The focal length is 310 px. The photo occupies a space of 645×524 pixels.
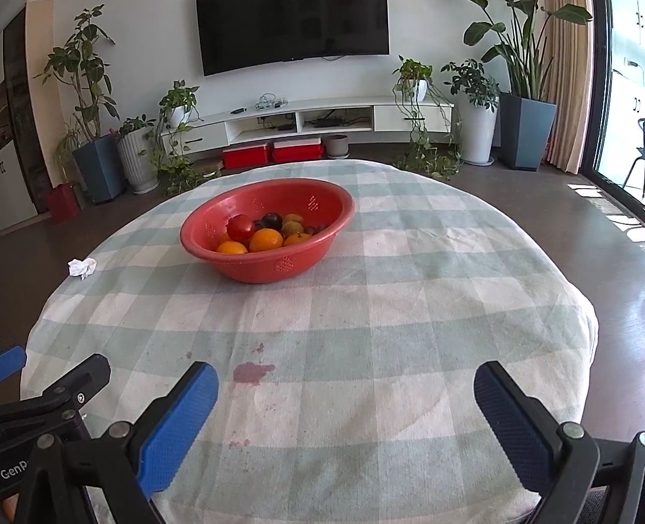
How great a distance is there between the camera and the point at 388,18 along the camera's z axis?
5.418 ft

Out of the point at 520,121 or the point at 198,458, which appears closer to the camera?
the point at 198,458

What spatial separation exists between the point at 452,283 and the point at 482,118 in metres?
1.96

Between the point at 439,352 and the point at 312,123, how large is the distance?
212.1cm

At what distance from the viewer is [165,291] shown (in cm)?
32.8

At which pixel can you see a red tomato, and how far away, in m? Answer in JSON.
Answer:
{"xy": [240, 224], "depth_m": 0.330}

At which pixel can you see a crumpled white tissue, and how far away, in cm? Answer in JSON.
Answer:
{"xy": [82, 268], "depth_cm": 36.4}

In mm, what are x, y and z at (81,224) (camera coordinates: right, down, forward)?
(-1894, -314, 1881)

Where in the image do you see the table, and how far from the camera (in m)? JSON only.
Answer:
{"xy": [394, 328], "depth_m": 0.254}

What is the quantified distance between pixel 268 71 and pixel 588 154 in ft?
8.65

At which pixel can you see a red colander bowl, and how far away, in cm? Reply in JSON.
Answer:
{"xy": [221, 256], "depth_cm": 26.4}

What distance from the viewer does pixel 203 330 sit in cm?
27.4

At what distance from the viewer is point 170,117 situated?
1.88m

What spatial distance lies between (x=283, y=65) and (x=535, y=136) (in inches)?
73.85

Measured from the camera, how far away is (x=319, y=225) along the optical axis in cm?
38.5

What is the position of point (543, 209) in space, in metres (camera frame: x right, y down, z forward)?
(1.227, -0.311, 1.405)

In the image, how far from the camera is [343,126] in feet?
6.53

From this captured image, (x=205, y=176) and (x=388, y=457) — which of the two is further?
(x=205, y=176)

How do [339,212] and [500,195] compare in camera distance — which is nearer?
[339,212]

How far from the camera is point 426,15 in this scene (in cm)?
160.7

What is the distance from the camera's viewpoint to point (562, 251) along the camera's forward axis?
110.3 cm
